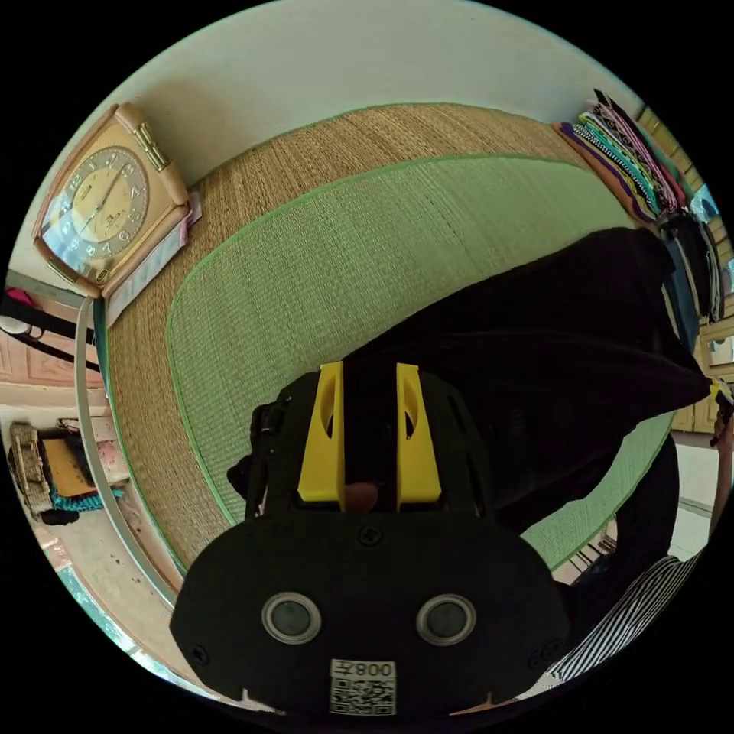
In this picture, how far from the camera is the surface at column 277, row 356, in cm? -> About 26.4 cm.
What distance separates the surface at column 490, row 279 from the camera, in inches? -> About 9.7 in.
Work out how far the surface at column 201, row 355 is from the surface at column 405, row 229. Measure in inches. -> About 14.1 in.
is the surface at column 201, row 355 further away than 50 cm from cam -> No.
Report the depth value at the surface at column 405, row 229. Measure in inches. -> About 10.3 in.
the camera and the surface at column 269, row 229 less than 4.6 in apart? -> No.
